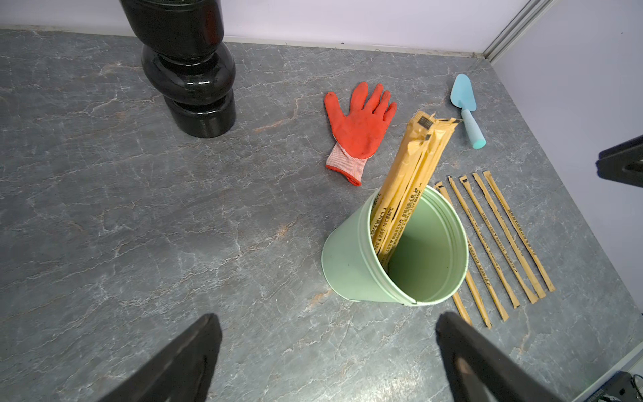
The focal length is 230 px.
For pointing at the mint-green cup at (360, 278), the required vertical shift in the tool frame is down.
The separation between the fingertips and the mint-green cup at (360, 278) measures 5 in.
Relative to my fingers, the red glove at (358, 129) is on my right.
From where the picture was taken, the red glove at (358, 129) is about 17 in away.
